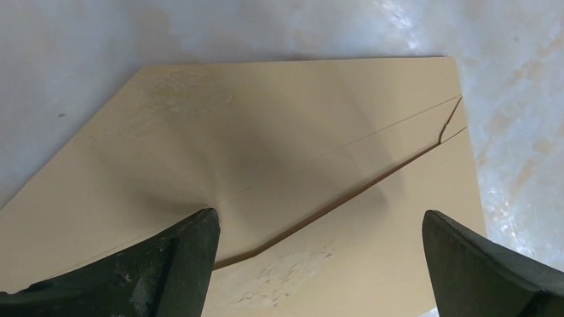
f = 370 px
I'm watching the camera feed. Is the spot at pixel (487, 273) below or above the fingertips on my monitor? below
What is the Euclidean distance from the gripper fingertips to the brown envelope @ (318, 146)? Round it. 0.03 m
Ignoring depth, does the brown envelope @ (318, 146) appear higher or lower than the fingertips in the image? higher
